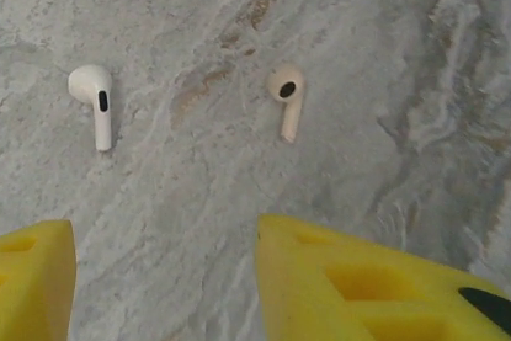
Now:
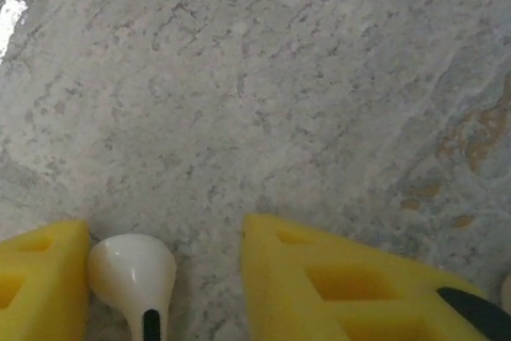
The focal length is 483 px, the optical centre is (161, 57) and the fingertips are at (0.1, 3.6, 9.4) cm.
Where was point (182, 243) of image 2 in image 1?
[114, 73]
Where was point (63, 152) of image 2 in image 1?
[49, 33]
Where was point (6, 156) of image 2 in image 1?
[18, 38]
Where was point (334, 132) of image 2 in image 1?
[186, 14]
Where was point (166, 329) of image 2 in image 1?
[110, 101]
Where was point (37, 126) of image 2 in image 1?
[34, 22]
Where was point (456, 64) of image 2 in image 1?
out of view
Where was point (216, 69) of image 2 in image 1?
out of view
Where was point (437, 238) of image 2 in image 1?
[238, 61]
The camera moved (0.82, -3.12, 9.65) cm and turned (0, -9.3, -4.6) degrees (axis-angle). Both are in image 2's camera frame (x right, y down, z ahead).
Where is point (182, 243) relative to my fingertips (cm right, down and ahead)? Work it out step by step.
In image 1: (114, 73)
Lens distortion: small
Corrected for the turn = (114, 73) rotated by (0, 9.3, 4.6) degrees = (191, 72)
Parallax in y = 72 - 243 = -171 px
Pixels from centre = 72 - 57 = 15 px
Depth = (focal length * move down - pixels from centre * move ahead) / parallax = (483 * (-3.12) - 15 * 9.65) / (-171) = (-1506.96 - 144.75) / (-171) = -1651.71 / (-171) = 9.7 cm
Right of the camera = (x - centre x) * depth / focal length = (182 - 161) * 9.7 / 483 = 0.4 cm
Down from the camera = (y - centre y) * depth / focal length = (243 - 57) * 9.7 / 483 = 3.7 cm
From the fingertips = (right, down, depth) - fingertips = (0.4, 3.7, 9.7) - (0.1, 3.6, 9.4) = (0.3, 0.1, 0.3) cm
If I closed now, would that point be between the fingertips? yes
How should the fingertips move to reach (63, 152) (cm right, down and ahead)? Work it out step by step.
In image 1: (49, 33)
Lens distortion: small
Corrected for the turn = (49, 33) rotated by (0, 9.3, 4.6) degrees = (131, 28)
Parallax in y = 28 - 152 = -124 px
Pixels from centre = 28 - 57 = -29 px
Depth = (focal length * move down - pixels from centre * move ahead) / parallax = (483 * (-3.12) - (-29) * 9.65) / (-124) = (-1506.96 - (-279.85)) / (-124) = -1227.11 / (-124) = 9.9 cm
Right of the camera = (x - centre x) * depth / focal length = (63 - 161) * 9.9 / 483 = -2.0 cm
Down from the camera = (y - centre y) * depth / focal length = (152 - 57) * 9.9 / 483 = 1.9 cm
From the fingertips = (right, down, depth) - fingertips = (-2.0, 1.9, 9.9) - (0.1, 3.6, 9.4) = (-2.1, -1.7, 0.5) cm
If I closed now, would that point be between the fingertips? maybe
